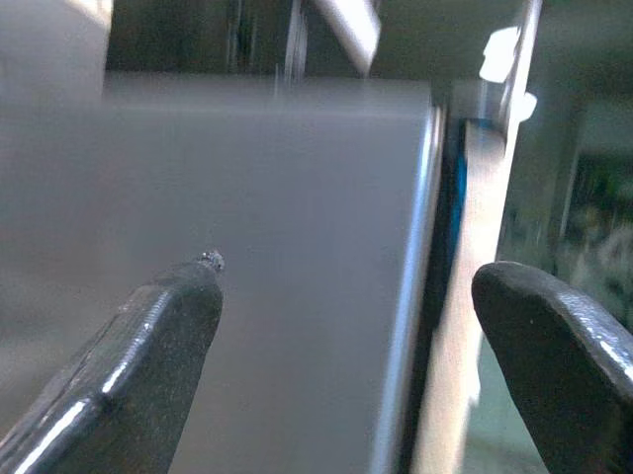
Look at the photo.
Operator: Does the surface at (154, 365) or the surface at (492, 335) sit farther from the camera? Reply in plain English.
Robot: the surface at (492, 335)
Operator: What's the distance from my viewpoint to the surface at (181, 362)? Reply in plain English.
Robot: I'd estimate 7.7 cm.
Operator: Pick the farther one: the surface at (171, 352) or the surface at (484, 275). Reply in plain English.
Robot: The surface at (484, 275) is further away.
Operator: Tell me the distance from the camera to the surface at (517, 291). Reply in plain English.
Robot: The camera is 8.3 cm from the surface at (517, 291).
Operator: Distance of the surface at (141, 312) from the lens? Reply in plain English.
Robot: I'd estimate 6.9 cm.
Operator: How much distance lies between the surface at (154, 365) and the surface at (171, 352), point to point? Reply in plain English.
Robot: Looks like 0.6 cm.
